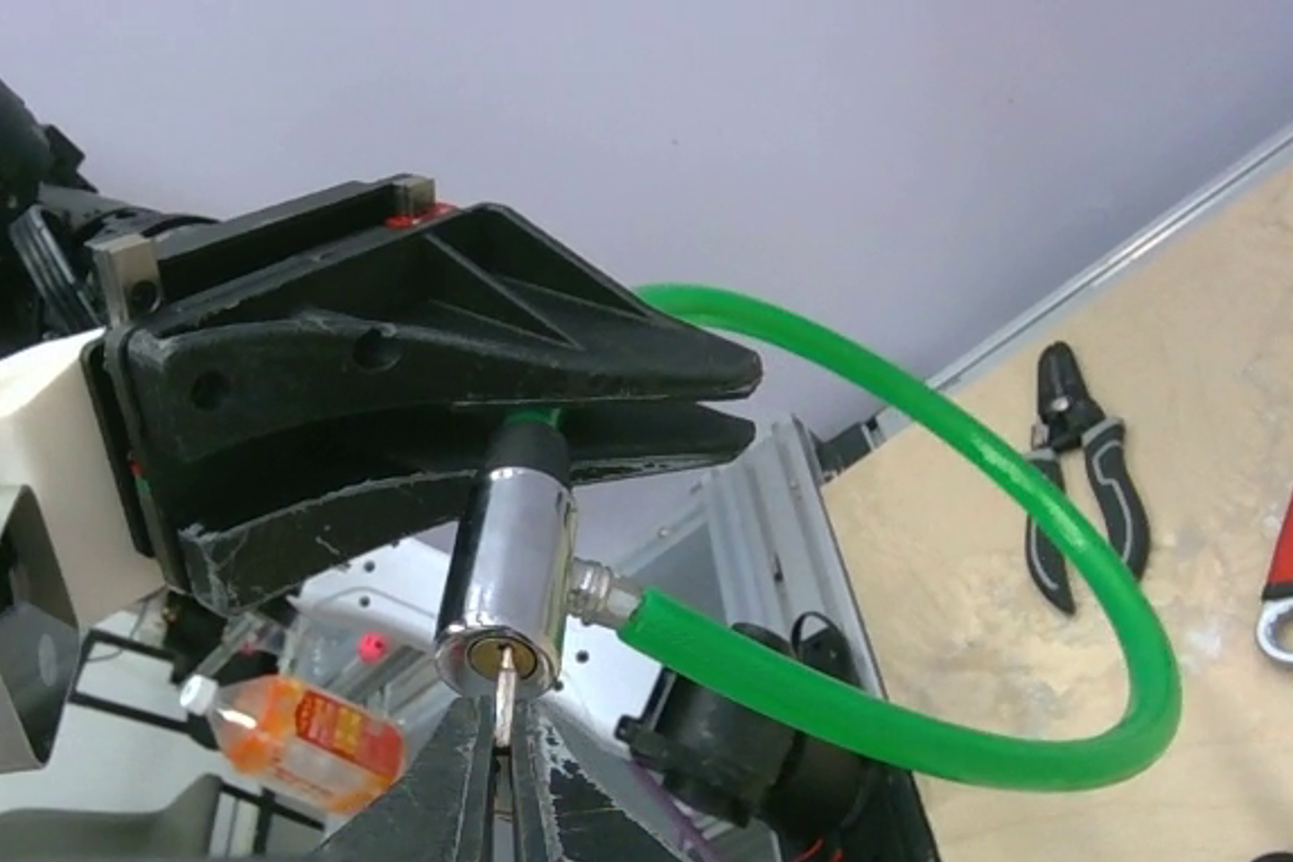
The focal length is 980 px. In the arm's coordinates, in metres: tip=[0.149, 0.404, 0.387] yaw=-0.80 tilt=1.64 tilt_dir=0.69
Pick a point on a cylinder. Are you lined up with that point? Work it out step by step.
Cylinder: at (504, 599)
Where the gripper would land if lowered straight down: below the picture
Offset right in the picture ~ 0.006 m
Offset up in the picture ~ 0.019 m
Picture right, in the arm's axes = (cos(yaw), sin(yaw)) = (cos(-0.80), sin(-0.80)) = (0.697, -0.717)
Picture up, in the arm's axes = (-sin(yaw), cos(yaw)) = (0.717, 0.697)
Move = offset right * picture right + offset up * picture up = 0.006 * (0.697, -0.717) + 0.019 * (0.717, 0.697) = (0.018, 0.009) m
Goal = tip + move = (0.149, 0.404) + (0.018, 0.009) = (0.167, 0.413) m
Distance to move = sqrt(0.018**2 + 0.009**2) = 0.02012 m
Lined up (within 0.02 m)? 0.02012 >= 0.02, so no
